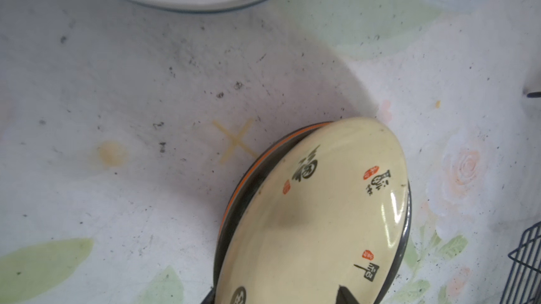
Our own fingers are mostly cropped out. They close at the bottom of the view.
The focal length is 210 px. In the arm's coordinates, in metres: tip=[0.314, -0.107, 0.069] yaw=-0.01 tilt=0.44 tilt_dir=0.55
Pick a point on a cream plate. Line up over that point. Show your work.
Cream plate: at (316, 238)
Going straight down, the gripper lands at: (247, 239)
Error right in the picture ≈ 0.038 m
Error up in the picture ≈ 0.008 m
Picture right, in the arm's axes = (cos(yaw), sin(yaw)) = (cos(-0.01), sin(-0.01)) = (1.000, -0.010)
Picture up, in the arm's axes = (-sin(yaw), cos(yaw)) = (0.010, 1.000)
Move = error right × picture right + error up × picture up = 0.038 × (1.000, -0.010) + 0.008 × (0.010, 1.000) = (0.038, 0.008) m
Goal = tip + move = (0.314, -0.107) + (0.038, 0.008) = (0.352, -0.099) m
Distance to move = √(0.038² + 0.008²) = 0.039 m
Lined up to begin with (within 0.02 m)? 0.039 ≥ 0.02, so no
